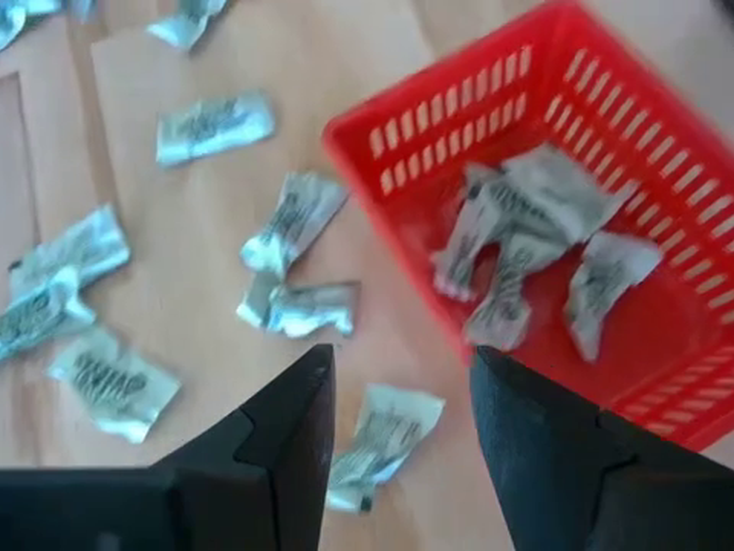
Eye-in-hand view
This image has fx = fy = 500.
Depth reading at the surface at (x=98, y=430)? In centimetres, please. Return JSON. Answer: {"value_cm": 21.0}
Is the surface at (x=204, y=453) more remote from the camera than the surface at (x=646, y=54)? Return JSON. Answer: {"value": false}
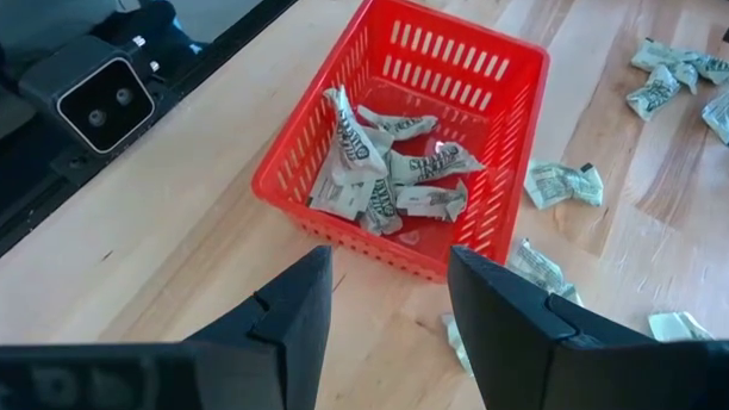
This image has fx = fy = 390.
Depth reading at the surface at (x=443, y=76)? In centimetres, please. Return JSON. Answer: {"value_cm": 25.4}
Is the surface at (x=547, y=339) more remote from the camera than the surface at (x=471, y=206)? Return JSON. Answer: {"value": false}
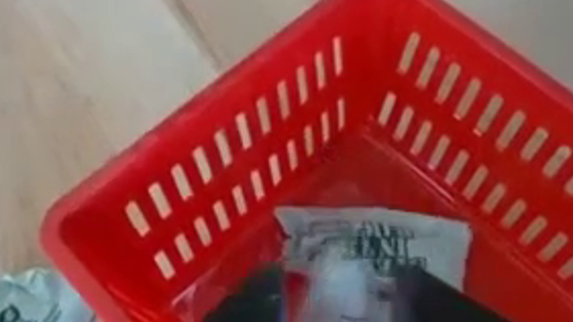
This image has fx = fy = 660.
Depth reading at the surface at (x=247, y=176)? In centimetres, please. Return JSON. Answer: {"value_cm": 18.2}
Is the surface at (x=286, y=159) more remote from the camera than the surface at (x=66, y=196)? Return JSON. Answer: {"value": true}
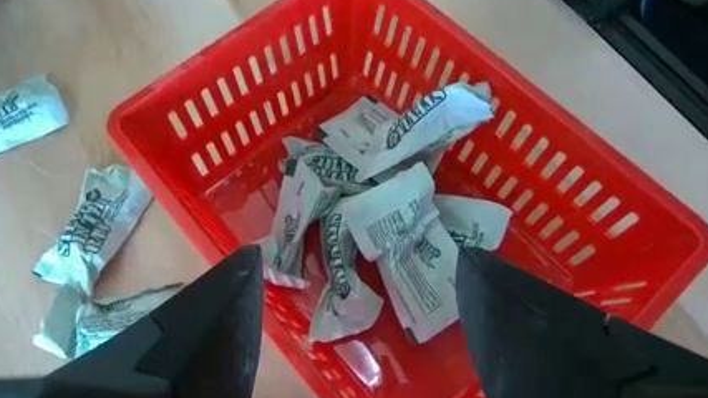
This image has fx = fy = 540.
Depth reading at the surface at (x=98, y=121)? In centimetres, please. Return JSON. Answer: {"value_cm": 22.7}
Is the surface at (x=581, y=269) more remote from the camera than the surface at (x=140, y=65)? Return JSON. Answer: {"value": false}
